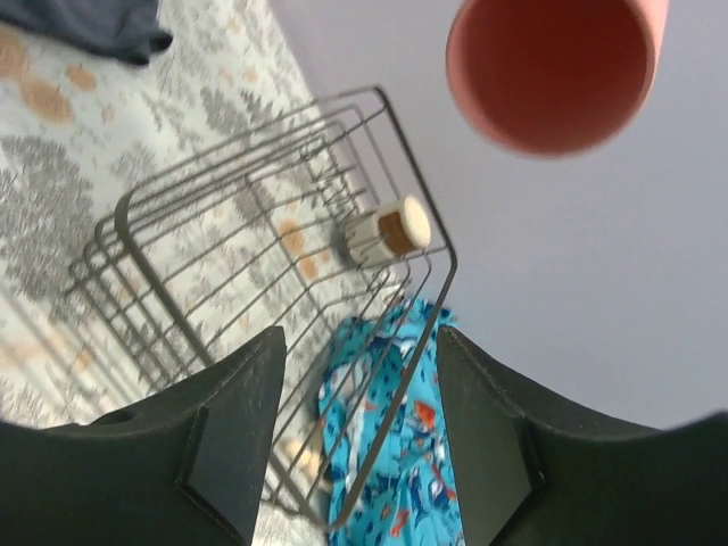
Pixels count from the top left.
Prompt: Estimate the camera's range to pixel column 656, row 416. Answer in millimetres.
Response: 653 mm

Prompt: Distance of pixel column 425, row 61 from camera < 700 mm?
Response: Yes

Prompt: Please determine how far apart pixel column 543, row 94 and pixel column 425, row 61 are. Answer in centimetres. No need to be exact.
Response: 41 cm

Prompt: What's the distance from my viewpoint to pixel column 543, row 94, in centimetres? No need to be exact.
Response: 20 cm

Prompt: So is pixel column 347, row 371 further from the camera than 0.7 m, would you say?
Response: No

